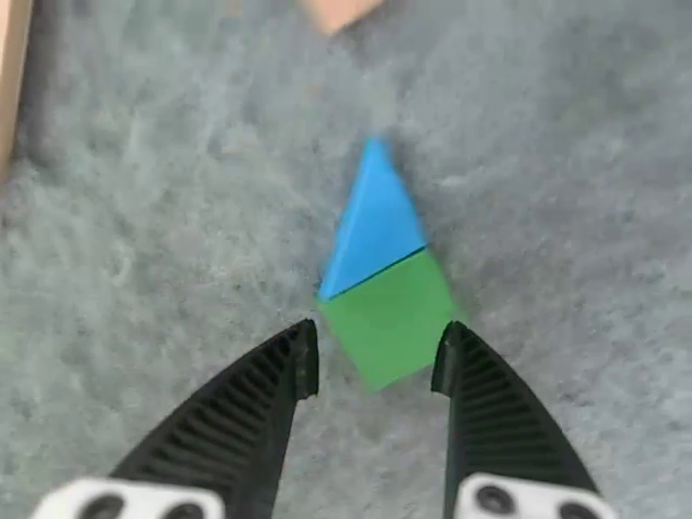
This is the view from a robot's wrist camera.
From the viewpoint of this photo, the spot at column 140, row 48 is 0.124 m away.
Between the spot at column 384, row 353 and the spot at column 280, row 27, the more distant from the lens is the spot at column 384, row 353.
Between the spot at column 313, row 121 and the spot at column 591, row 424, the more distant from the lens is the spot at column 591, row 424.
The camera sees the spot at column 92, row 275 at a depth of 0.142 m.
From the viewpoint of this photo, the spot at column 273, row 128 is 0.133 m away.
